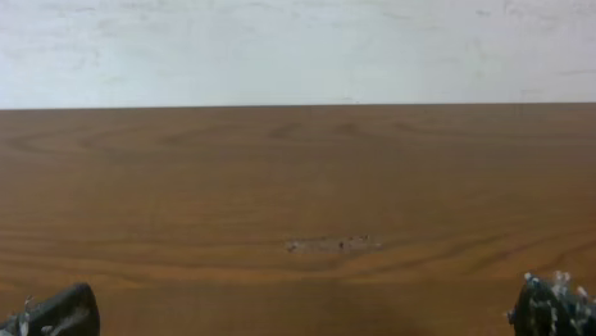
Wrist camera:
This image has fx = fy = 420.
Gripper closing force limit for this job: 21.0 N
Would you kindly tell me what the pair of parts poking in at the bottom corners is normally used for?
They are normally used for gripping and holding objects.

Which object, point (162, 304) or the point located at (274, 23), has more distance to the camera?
the point located at (274, 23)

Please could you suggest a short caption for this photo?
Scuffed wood-grain surface seen between gripper tips

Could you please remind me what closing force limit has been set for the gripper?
The gripper's closing force limit is 21.0 N.

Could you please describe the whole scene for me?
A brown surface with a wood-grain pattern fills most of the view, with a small scuffed patch near its middle. Above it is a pale, whitish area with faint grey markings. Two dark, worn-looking gripper tips show at the bottom corners.

